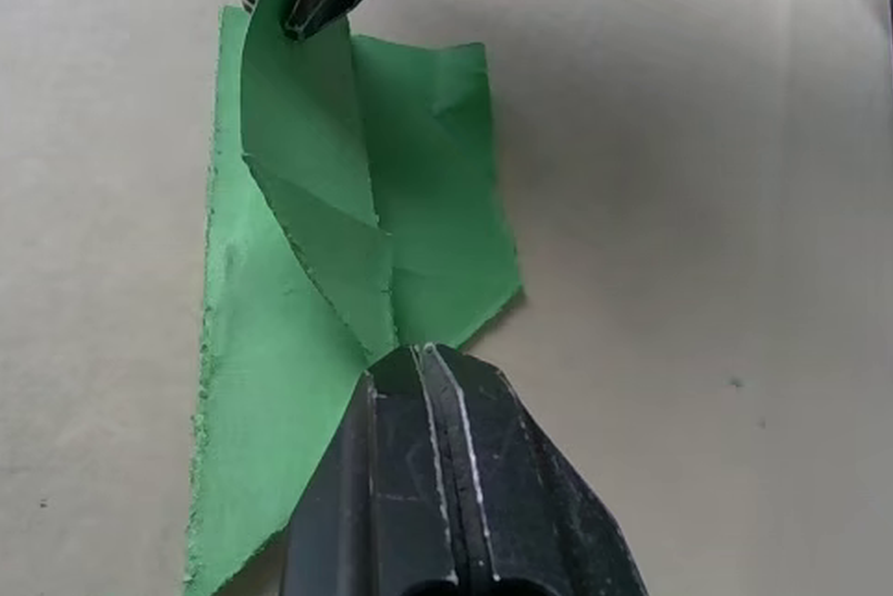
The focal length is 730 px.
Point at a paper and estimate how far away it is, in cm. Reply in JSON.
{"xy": [385, 121], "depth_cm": 17.7}
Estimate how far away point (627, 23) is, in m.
0.23
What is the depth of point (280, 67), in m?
0.15
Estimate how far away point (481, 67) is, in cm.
19.5
